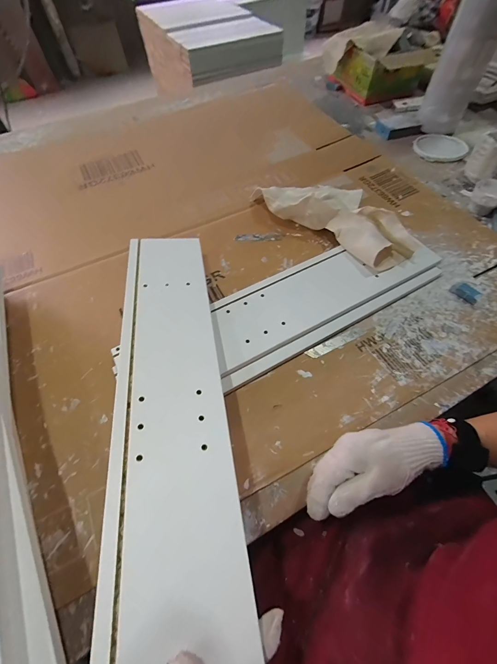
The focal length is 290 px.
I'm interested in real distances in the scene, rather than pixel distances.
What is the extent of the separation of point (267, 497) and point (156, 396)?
181mm

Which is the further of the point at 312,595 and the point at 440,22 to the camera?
the point at 440,22

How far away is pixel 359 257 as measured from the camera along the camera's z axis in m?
0.50

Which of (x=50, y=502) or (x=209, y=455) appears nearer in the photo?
(x=209, y=455)

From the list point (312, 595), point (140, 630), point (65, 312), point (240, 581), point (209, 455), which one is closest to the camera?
point (140, 630)

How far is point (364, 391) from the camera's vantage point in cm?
41.0

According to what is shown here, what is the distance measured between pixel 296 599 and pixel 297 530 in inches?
2.78

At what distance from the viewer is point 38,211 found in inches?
26.26

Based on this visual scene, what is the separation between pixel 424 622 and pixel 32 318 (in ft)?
2.07

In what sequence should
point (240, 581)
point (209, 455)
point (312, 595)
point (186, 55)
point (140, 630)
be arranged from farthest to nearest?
1. point (186, 55)
2. point (312, 595)
3. point (209, 455)
4. point (240, 581)
5. point (140, 630)

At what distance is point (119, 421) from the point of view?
12.20 inches

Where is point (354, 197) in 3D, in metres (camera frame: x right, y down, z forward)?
(0.235, -0.297, 0.638)

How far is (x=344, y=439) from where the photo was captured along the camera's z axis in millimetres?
315

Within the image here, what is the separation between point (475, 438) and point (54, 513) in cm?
47.9

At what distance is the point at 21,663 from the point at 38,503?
15.6 cm

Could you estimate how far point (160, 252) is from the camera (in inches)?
19.24

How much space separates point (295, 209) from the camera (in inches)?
21.90

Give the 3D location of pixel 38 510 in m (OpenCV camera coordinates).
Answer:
(-0.251, 0.213, 0.346)

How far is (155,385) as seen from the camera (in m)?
0.34

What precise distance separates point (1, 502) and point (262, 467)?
0.27 metres

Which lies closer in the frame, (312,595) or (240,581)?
(240,581)

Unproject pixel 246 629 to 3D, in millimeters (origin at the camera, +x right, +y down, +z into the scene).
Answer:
(-1, 230, 224)

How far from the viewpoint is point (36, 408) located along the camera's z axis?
0.41m
